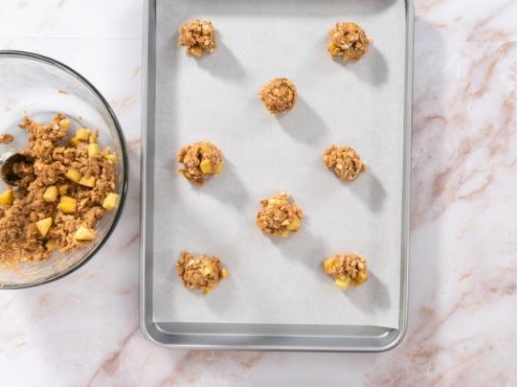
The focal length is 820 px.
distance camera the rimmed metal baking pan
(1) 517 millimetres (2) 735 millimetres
2
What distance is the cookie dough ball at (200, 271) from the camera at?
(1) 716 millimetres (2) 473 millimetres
1
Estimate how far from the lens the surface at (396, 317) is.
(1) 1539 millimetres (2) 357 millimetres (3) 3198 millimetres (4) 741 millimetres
4
